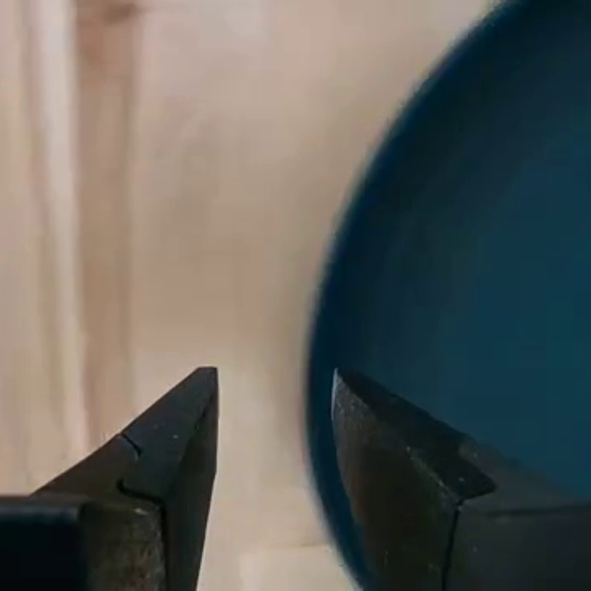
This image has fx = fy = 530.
According to the wrist camera, the blue plate seen at (539,294) sits relative to the claw's center line at 0.5 cm up.
Looking down the gripper's axis, the fingertips are behind the blue plate seen at (539,294) by 4.8 cm.
The left/right gap between the gripper fingers and the blue plate seen at (539,294) measures 7.8 cm to the right.
